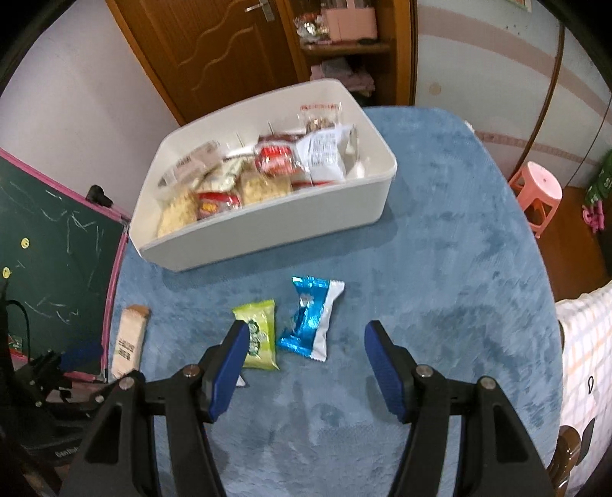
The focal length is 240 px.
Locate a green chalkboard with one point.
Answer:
[57, 237]

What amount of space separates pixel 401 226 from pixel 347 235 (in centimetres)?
6.6

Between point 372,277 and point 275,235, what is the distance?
114mm

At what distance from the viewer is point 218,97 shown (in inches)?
44.97

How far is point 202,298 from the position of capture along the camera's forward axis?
0.893ft

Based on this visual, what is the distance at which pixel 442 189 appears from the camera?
0.881ft

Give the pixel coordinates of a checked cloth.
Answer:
(585, 344)

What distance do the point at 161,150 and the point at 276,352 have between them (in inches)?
14.53

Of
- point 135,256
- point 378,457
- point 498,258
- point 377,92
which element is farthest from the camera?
point 377,92

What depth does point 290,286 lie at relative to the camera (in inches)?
10.10

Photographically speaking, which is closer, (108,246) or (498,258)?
(498,258)

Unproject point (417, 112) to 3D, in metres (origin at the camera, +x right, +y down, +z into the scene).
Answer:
(0.216, -0.292, 0.347)

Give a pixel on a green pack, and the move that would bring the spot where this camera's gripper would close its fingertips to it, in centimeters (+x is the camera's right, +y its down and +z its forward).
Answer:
(260,332), offset (-4.8, 3.4, 9.7)

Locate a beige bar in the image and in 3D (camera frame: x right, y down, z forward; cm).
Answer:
[127,340], at (-26.2, 11.3, 25.6)

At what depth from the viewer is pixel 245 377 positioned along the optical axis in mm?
223

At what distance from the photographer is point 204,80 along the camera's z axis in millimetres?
1001

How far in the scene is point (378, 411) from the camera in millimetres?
185

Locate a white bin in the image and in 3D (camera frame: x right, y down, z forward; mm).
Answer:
[267, 229], at (-40, -35, 238)

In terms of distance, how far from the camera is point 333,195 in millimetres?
202

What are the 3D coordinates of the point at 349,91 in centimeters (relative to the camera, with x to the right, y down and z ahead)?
(19.4, -78.0, 83.8)

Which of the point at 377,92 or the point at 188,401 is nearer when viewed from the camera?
the point at 188,401

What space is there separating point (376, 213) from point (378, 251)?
0.137 ft

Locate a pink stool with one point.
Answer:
(536, 195)
